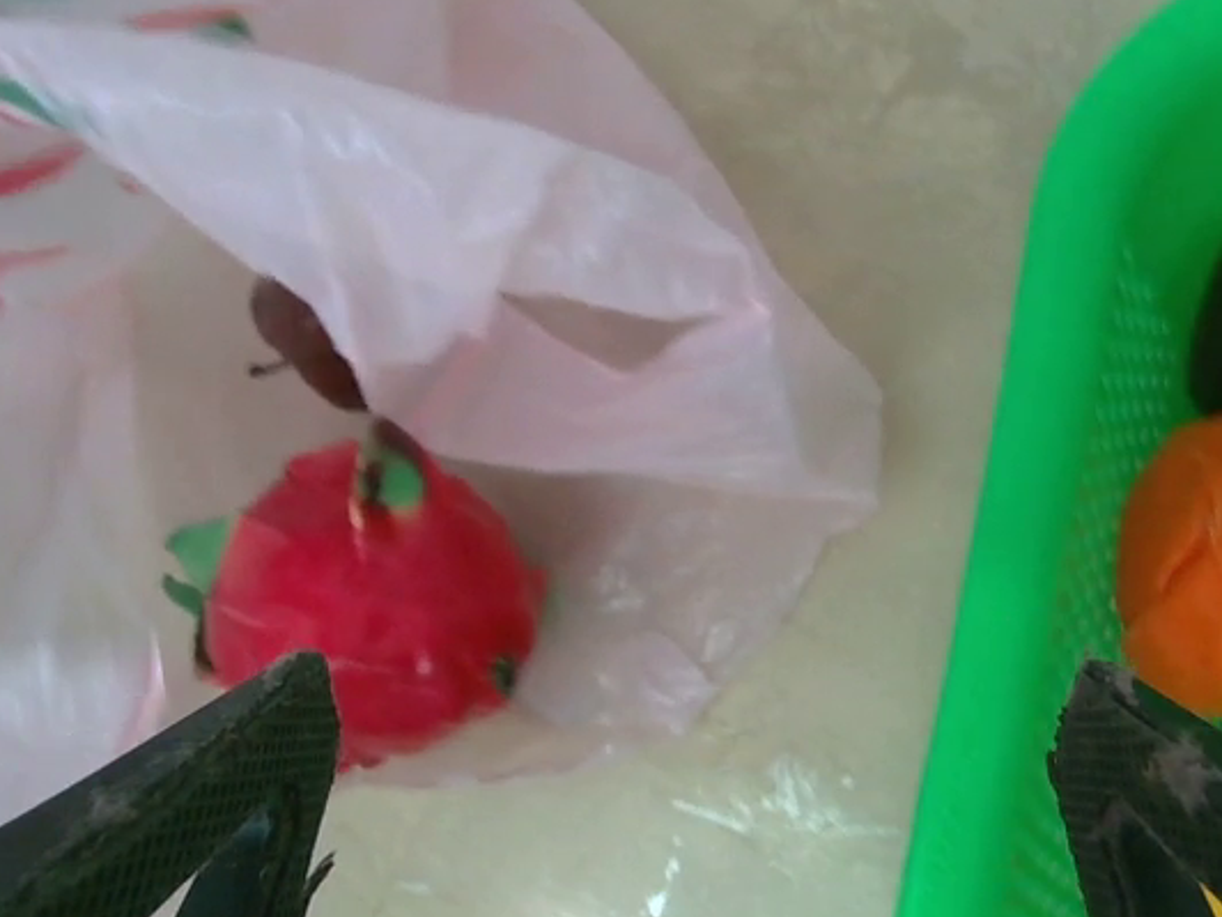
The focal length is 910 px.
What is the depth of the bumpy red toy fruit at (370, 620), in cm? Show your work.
Actual size: about 8.8 cm
Edges: (281, 478), (442, 735)
Apparent size = sqrt((442 - 281)^2 + (735 - 478)^2) = 303 px
Distance = focal length * actual size / apparent size = 910 * 8.8 / 303 = 26.4 cm
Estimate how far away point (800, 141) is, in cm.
33.3
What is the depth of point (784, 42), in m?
0.347
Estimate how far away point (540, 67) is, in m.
0.385
